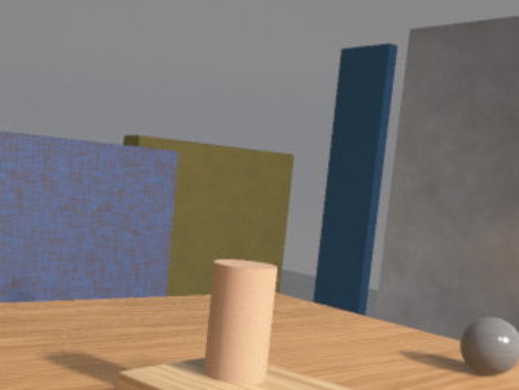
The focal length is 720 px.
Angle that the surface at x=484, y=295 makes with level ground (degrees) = 90
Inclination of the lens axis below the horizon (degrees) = 1
